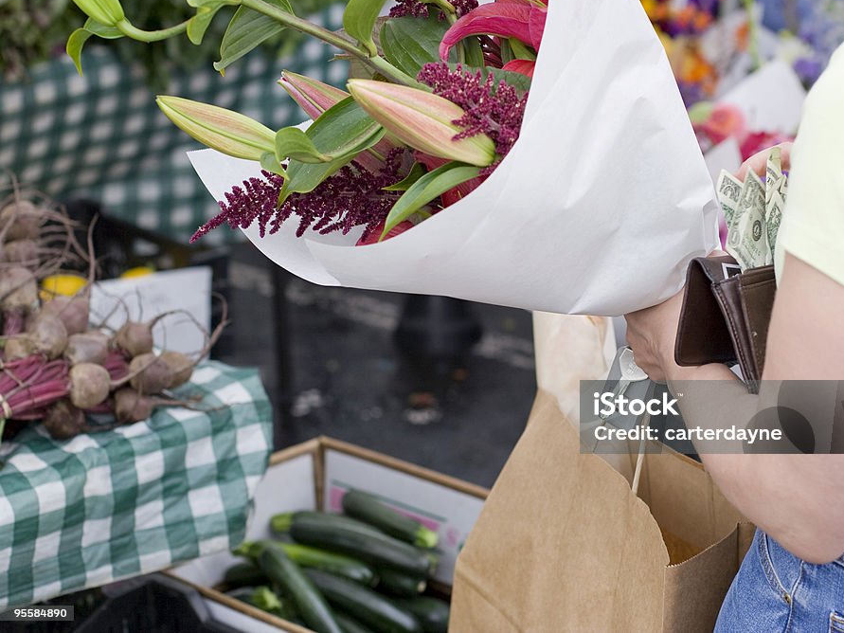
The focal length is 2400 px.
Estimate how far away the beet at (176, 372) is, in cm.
208.0
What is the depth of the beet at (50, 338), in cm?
200.4
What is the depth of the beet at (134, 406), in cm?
202.5
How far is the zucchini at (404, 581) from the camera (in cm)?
231.3
